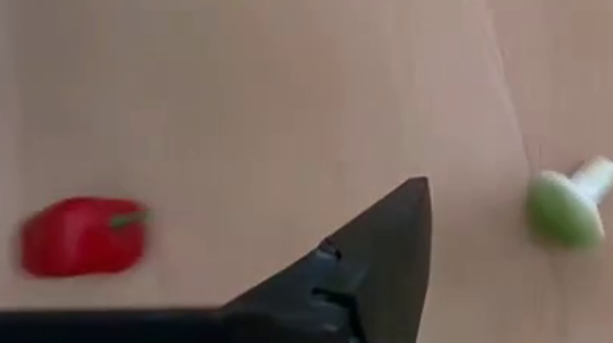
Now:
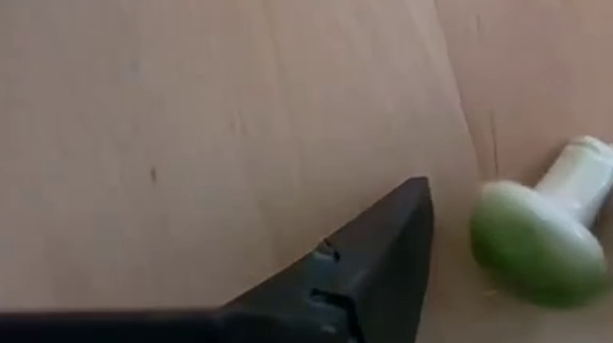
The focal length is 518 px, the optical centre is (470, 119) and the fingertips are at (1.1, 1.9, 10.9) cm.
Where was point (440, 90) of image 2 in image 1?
[506, 121]
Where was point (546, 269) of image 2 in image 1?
[568, 223]
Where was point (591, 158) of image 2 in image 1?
[597, 163]
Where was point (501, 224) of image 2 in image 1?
[542, 196]
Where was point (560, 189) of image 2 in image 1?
[583, 180]
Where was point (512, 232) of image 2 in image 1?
[552, 201]
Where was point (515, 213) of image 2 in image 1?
[555, 190]
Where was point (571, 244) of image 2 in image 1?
[587, 213]
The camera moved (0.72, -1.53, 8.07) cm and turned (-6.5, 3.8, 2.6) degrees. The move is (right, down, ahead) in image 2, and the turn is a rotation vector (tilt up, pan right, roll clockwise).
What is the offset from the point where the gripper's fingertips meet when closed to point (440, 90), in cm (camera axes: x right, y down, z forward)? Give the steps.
In image 1: (506, 121)
Lens distortion: small
Corrected for the turn = (506, 121) rotated by (6.5, -3.8, -2.6) degrees = (470, 61)
Disparity in x = 470 - 440 = 30 px
Pixels from centre = 470 - 470 = 0 px
Depth = (focal length * move right - pixels from centre * move ahead) / disparity = (518 * 0.72 - 0 * 8.07) / 30 = (372.96 - 0) / 30 = 372.96 / 30 = 12.4 cm
Right of the camera = (x - centre x) * depth / focal length = (440 - 470) * 12.4 / 518 = -0.7 cm
Down from the camera = (y - centre y) * depth / focal length = (90 - 119) * 12.4 / 518 = -0.7 cm
From the fingertips = (right, down, depth) - fingertips = (-0.7, -0.7, 12.4) - (1.1, 1.9, 10.9) = (-1.8, -2.6, 1.5) cm
Between the fingers? no
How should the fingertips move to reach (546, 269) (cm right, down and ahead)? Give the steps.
In image 1: (568, 223)
Lens distortion: small
Corrected for the turn = (568, 223) rotated by (6.5, -3.8, -2.6) degrees = (535, 159)
Disparity in y = 159 - 269 = -110 px
Pixels from centre = 159 - 119 = 40 px
Depth = (focal length * move down - pixels from centre * move ahead) / disparity = (518 * (-1.53) - 40 * 8.07) / (-110) = (-792.54 - 322.8) / (-110) = -1115.34 / (-110) = 10.1 cm
Right of the camera = (x - centre x) * depth / focal length = (546 - 470) * 10.1 / 518 = 1.5 cm
Down from the camera = (y - centre y) * depth / focal length = (269 - 119) * 10.1 / 518 = 2.9 cm
From the fingertips = (right, down, depth) - fingertips = (1.5, 2.9, 10.1) - (1.1, 1.9, 10.9) = (0.4, 1.0, -0.8) cm
Between the fingers? yes
